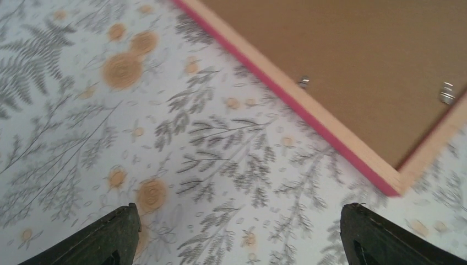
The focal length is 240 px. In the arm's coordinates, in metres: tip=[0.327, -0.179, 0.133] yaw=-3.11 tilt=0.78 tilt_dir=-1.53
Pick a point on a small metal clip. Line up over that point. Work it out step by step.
Small metal clip: pixel (446, 95)
Going straight down, the gripper lands at: (241, 218)
Offset right in the image ~ 0.205 m
Offset up in the image ~ 0.113 m
Image right, in the arm's axes = (cos(yaw), sin(yaw)) = (cos(-3.11), sin(-3.11)) = (-1.000, -0.032)
Image up, in the arm's axes = (-sin(yaw), cos(yaw)) = (0.032, -1.000)
Move = offset right * image right + offset up * image up = 0.205 * (-1.000, -0.032) + 0.113 * (0.032, -1.000) = (-0.201, -0.120) m
Goal = tip + move = (0.327, -0.179) + (-0.201, -0.120) = (0.126, -0.299) m
Distance to move = sqrt((-0.201)**2 + (-0.120)**2) = 0.234 m
Already lined up (within 0.02 m)? 0.234 >= 0.02, so no
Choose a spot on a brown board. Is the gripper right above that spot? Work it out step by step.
Brown board: pixel (378, 51)
Going straight down, the gripper lands at: (241, 218)
Offset right in the image ~ 0.147 m
Offset up in the image ~ 0.165 m
Image right, in the arm's axes = (cos(yaw), sin(yaw)) = (cos(-3.11), sin(-3.11)) = (-1.000, -0.032)
Image up, in the arm's axes = (-sin(yaw), cos(yaw)) = (0.032, -1.000)
Move = offset right * image right + offset up * image up = 0.147 * (-1.000, -0.032) + 0.165 * (0.032, -1.000) = (-0.142, -0.170) m
Goal = tip + move = (0.327, -0.179) + (-0.142, -0.170) = (0.185, -0.349) m
Distance to move = sqrt((-0.142)**2 + (-0.170)**2) = 0.222 m
Lined up (within 0.02 m)? 0.222 >= 0.02, so no
